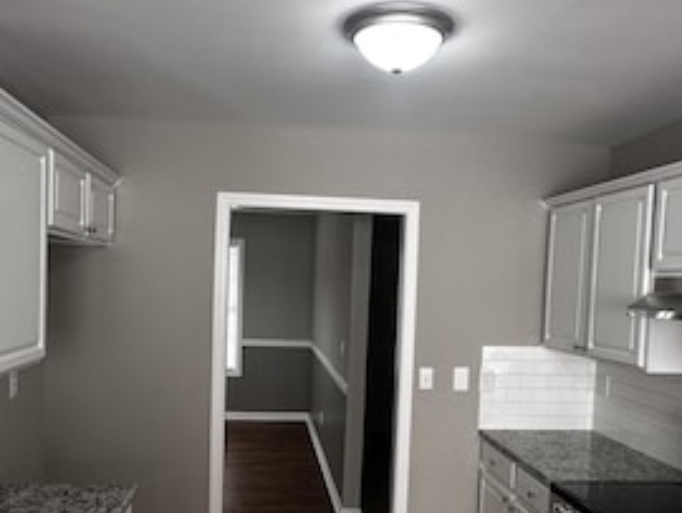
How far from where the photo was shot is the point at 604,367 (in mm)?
3595

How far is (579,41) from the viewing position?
2263 mm

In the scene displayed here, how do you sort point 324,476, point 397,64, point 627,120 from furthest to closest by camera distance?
point 324,476, point 627,120, point 397,64

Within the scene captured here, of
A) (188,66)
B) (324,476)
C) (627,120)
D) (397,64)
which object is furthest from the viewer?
(324,476)

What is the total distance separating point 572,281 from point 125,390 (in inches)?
90.7

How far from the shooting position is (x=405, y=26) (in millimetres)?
1996

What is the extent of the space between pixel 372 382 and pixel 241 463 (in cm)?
224

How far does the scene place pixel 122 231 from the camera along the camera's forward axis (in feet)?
11.2

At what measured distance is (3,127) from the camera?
6.37 feet

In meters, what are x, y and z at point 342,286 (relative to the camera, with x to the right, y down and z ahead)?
(0.00, 0.28, 5.72)

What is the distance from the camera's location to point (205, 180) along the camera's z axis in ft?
11.4

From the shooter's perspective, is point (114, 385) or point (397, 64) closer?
point (397, 64)

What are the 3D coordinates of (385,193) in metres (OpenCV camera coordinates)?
(0.23, -0.31, 3.60)

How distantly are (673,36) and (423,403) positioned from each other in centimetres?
209

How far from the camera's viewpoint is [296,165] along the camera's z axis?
11.6 feet

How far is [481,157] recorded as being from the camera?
368 centimetres

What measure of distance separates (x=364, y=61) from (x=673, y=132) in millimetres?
1663

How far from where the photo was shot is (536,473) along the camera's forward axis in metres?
2.85

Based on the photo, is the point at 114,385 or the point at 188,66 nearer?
the point at 188,66

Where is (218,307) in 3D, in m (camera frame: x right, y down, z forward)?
(-0.63, 0.27, 3.45)

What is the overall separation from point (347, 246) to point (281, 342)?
9.56ft

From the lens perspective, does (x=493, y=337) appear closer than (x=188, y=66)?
No

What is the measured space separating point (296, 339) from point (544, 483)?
220 inches
